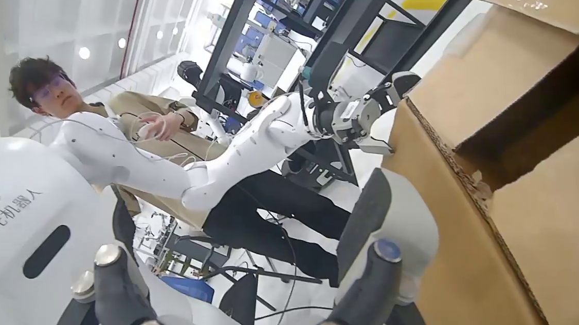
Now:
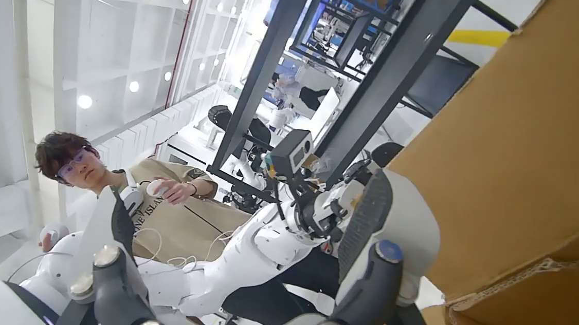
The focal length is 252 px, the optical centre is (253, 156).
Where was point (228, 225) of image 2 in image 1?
[212, 152]
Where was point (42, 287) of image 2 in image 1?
[64, 155]
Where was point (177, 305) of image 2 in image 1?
[180, 197]
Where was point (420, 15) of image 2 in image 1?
out of view
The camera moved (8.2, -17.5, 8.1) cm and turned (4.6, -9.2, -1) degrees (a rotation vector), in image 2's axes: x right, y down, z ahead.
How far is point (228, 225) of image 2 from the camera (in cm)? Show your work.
Match in image 1: (212, 152)
Lens distortion: small
Without the rotation = (212, 152) rotated by (-4.6, 9.2, 1) degrees = (253, 172)
Parallax in y = 172 - 225 = -53 px
Pixels from centre = 172 - 156 = 16 px
Depth = (focal length * move down - pixels from centre * move ahead) / parallax = (252 * (-17.5) - 16 * 8.1) / (-53) = (-4410 - 129.6) / (-53) = -4539.6 / (-53) = 85.7 cm
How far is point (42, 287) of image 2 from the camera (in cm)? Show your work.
Match in image 1: (64, 155)
Lens distortion: too large to triangulate
Estimated depth ~ 37.5 cm
